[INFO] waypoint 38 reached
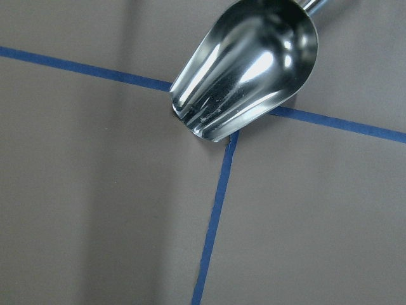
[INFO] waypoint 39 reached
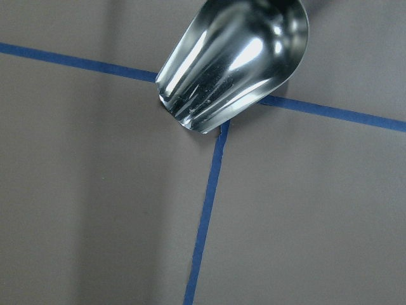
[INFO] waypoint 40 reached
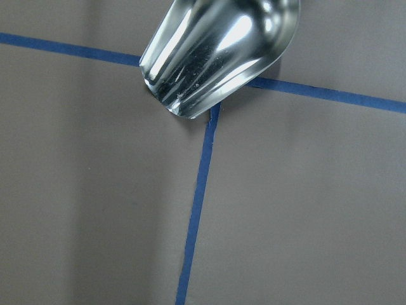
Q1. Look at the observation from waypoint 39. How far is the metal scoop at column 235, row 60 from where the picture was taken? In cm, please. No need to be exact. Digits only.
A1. 27

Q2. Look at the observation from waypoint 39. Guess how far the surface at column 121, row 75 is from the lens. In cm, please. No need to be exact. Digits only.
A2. 30

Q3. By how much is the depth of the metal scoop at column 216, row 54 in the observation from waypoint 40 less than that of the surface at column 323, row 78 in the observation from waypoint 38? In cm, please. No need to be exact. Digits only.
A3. 5

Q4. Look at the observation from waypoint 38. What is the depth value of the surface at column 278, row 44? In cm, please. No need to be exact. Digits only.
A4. 28

